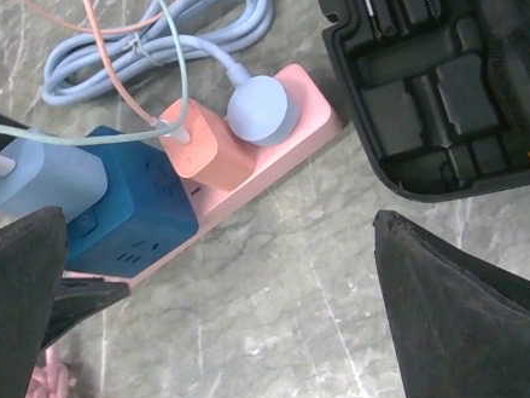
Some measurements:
Which way should I push the dark blue cube adapter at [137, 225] to get it farther from the grey round plug: right or left, from the camera's view?
=> left
Moving sideways, through which edge could the dark blue cube adapter leave the frame only after the longer trip: right or left?
=> right
